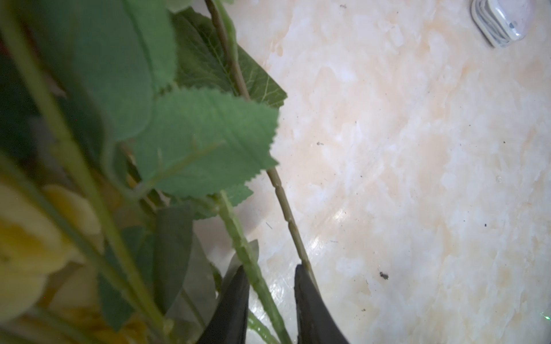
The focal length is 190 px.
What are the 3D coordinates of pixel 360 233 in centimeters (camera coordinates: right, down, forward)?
(6.8, 4.8, 15.0)

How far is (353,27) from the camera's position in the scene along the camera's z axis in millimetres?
147

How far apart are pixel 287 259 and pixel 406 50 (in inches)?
7.43

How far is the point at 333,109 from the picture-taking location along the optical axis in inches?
5.59

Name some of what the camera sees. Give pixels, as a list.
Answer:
- green leafy stem (238,235)

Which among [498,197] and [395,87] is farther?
[498,197]

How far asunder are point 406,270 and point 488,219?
12.4 centimetres

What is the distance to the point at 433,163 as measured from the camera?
177mm

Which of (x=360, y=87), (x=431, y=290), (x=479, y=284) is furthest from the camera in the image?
(x=479, y=284)

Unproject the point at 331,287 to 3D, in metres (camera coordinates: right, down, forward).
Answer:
(0.043, 0.083, 0.142)

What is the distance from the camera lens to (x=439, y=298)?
0.180 m

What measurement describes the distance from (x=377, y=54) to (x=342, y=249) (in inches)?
5.79

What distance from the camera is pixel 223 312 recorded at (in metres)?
0.065

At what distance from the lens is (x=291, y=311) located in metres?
0.132

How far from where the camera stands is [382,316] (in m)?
0.158

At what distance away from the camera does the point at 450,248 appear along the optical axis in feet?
0.608

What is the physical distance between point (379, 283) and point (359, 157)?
0.321 feet

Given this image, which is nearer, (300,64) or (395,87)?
(300,64)
